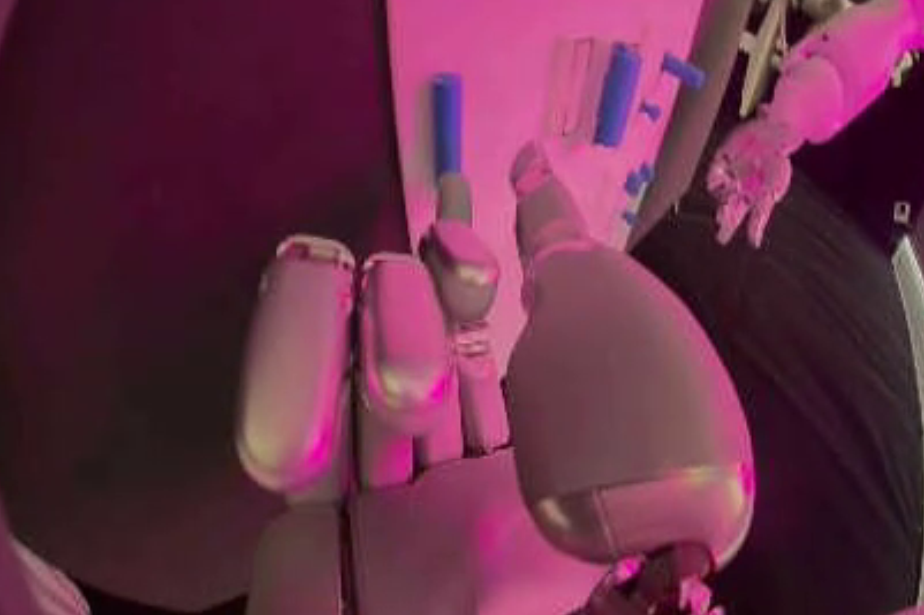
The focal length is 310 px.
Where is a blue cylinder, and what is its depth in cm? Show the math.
Location: (620, 77)
Edge pixels: (604, 143), (629, 49)
Size in the image = sqrt((629 - 604)^2 + (143 - 49)^2) = 97 px
Actual size ≈ 6.0 cm
Depth = focal length * actual size / size in the image = 310 * 6.0 / 97 = 19.2 cm
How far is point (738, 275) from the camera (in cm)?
106.4
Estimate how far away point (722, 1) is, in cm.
33.0
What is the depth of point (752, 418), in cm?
75.9
